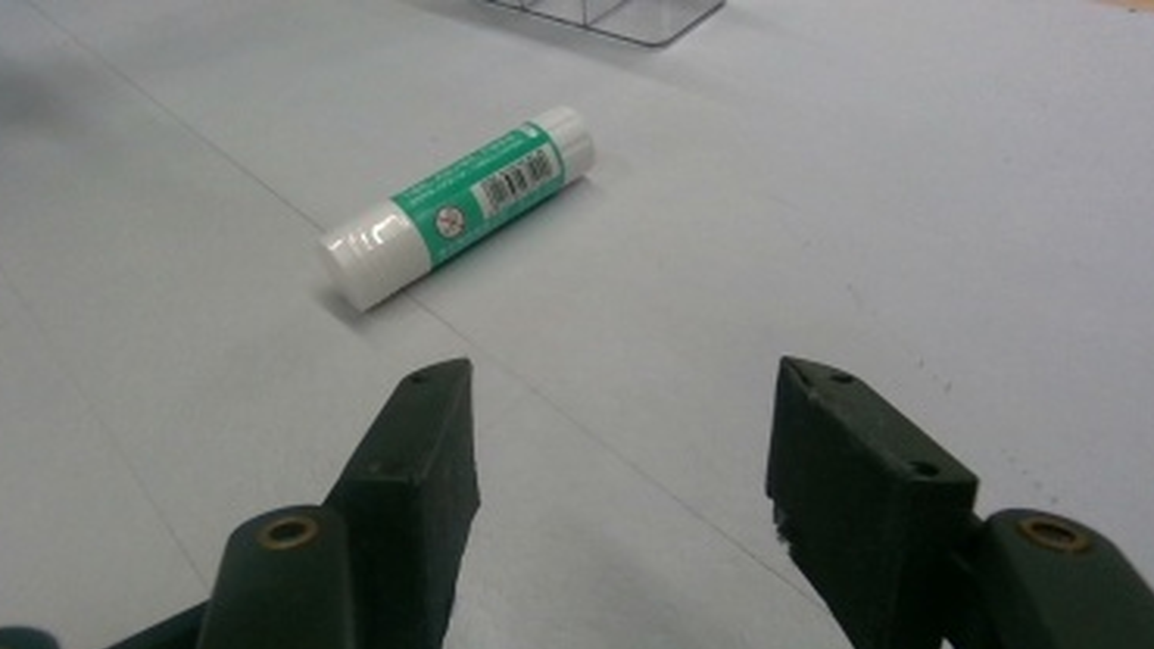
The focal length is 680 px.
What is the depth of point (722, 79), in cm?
27.5
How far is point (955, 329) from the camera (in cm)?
18.4
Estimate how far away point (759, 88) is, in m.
0.27
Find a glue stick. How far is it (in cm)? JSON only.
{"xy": [416, 229], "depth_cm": 20.3}
